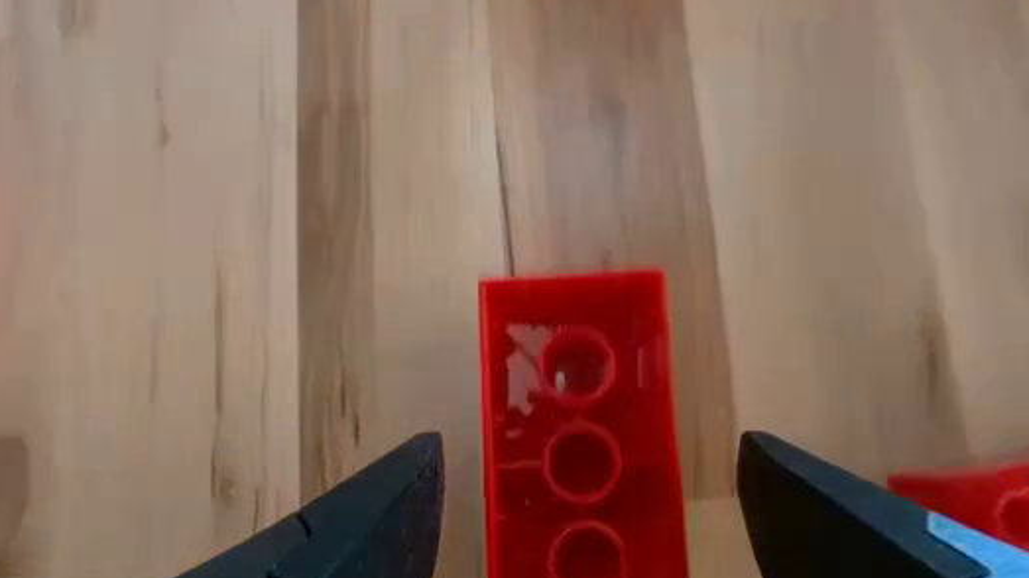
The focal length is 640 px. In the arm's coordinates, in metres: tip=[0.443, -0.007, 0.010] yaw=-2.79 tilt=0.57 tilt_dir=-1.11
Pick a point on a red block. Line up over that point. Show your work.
Red block: at (581, 468)
Going straight down, the gripper lands at: (598, 457)
Gap right in the image ≈ -0.003 m
Gap up in the image ≈ -0.002 m
Image right, in the arm's axes = (cos(yaw), sin(yaw)) = (cos(-2.79), sin(-2.79)) = (-0.939, -0.344)
Image up, in the arm's axes = (-sin(yaw), cos(yaw)) = (0.344, -0.939)
Move = gap right × image right + gap up × image up = -0.003 × (-0.939, -0.344) + (-0.002) × (0.344, -0.939) = (0.002, 0.003) m
Target = tip + move = (0.443, -0.007) + (0.002, 0.003) = (0.445, -0.004) m
Length of the move = √(0.002² + 0.003²) = 0.004 m
Lined up already (within 0.02 m)? 0.004 < 0.02, so yes
